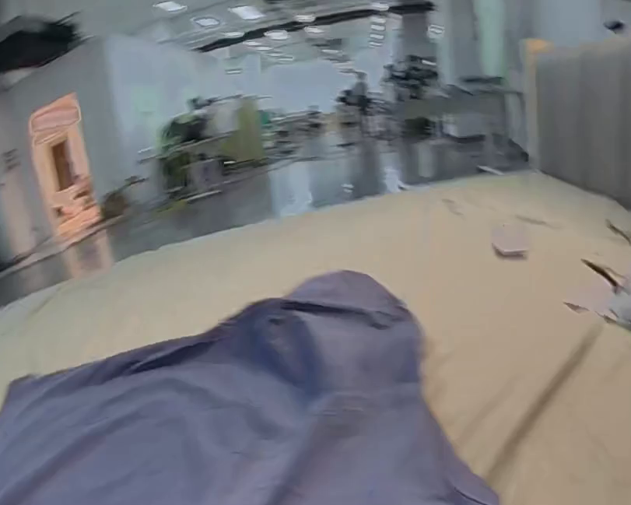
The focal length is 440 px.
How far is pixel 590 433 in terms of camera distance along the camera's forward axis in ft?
0.840

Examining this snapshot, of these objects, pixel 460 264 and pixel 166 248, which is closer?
pixel 460 264

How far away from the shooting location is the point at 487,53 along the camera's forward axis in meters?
3.658

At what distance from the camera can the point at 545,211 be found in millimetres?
747

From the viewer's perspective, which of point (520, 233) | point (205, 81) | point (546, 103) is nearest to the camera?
point (520, 233)

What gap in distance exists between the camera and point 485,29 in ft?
11.893

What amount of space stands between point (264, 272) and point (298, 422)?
0.427m

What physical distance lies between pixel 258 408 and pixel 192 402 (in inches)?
3.48

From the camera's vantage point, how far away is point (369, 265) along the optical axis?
0.688 metres

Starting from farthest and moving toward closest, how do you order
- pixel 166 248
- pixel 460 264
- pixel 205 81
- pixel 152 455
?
pixel 205 81 > pixel 166 248 > pixel 460 264 > pixel 152 455

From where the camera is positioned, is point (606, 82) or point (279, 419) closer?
point (279, 419)

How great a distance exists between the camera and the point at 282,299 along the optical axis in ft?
1.712

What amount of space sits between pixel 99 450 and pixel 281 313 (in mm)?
254

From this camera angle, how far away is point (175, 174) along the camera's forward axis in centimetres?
638.8

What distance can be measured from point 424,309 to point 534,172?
0.742m

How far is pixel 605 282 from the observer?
1.486ft

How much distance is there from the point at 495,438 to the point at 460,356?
122 mm

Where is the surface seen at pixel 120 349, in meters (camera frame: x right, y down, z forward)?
(-0.306, 0.129, 0.643)

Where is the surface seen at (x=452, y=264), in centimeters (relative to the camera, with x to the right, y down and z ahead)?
(19.5, 1.5, 61.6)

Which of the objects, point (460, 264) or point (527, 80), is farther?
point (527, 80)

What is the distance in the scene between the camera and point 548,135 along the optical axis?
0.913 m

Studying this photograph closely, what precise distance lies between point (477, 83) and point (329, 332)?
367.7cm

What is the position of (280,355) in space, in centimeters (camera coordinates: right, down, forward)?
(-3.9, 10.5, 46.0)
